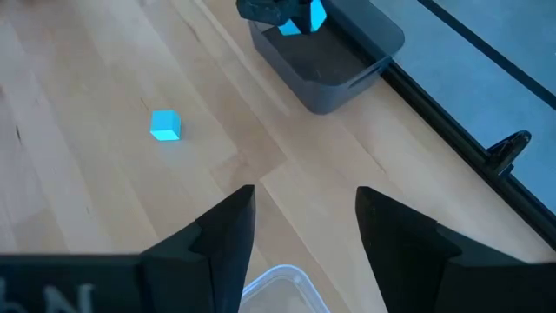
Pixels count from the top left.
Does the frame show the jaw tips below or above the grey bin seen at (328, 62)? Below.
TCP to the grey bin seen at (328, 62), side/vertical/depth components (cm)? 6.9 cm to the right, then 4.2 cm up, then 36.5 cm forward.
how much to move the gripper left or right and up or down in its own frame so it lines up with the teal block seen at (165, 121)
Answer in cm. 15.7 cm to the left, then 2.8 cm down.
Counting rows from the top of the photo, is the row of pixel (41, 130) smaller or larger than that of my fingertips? Smaller.
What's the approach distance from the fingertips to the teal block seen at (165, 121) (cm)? Approx. 26.2 cm.
